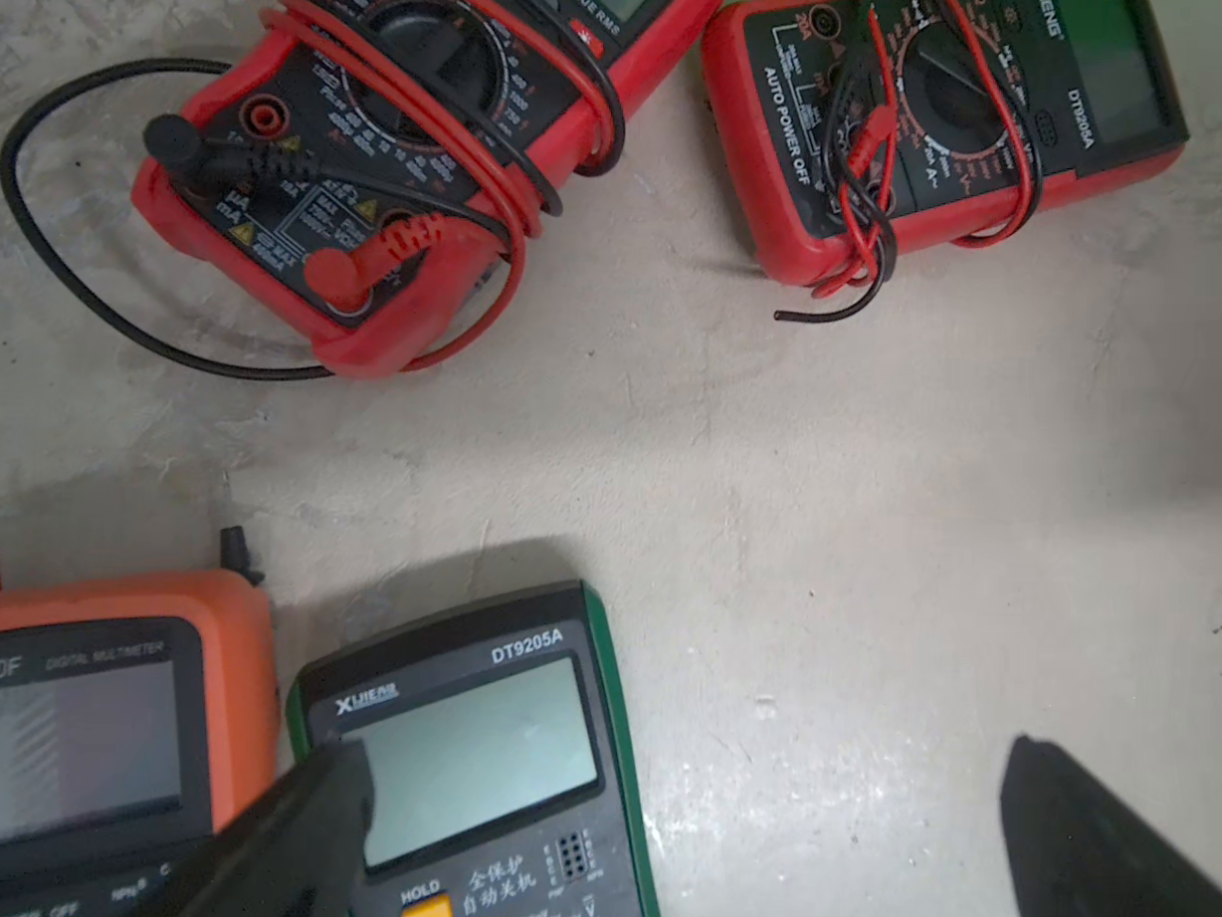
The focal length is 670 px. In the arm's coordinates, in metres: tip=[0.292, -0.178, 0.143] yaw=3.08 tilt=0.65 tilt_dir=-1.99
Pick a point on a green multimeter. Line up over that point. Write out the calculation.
Green multimeter: pixel (505, 914)
Where the gripper would land: (598, 633)
Offset right in the picture ~ -0.023 m
Offset up in the picture ~ -0.067 m
Picture right, in the arm's axes = (cos(yaw), sin(yaw)) = (cos(3.08), sin(3.08)) = (-0.998, 0.062)
Picture up, in the arm's axes = (-sin(yaw), cos(yaw)) = (-0.062, -0.998)
Move = offset right * picture right + offset up * picture up = -0.023 * (-0.998, 0.062) + (-0.067) * (-0.062, -0.998) = (0.027, 0.065) m
Goal = tip + move = (0.292, -0.178) + (0.027, 0.065) = (0.319, -0.113) m
Distance to move = sqrt(0.027**2 + 0.065**2) = 0.070 m
Lined up to begin with (within 0.02 m)? 0.070 >= 0.02, so no
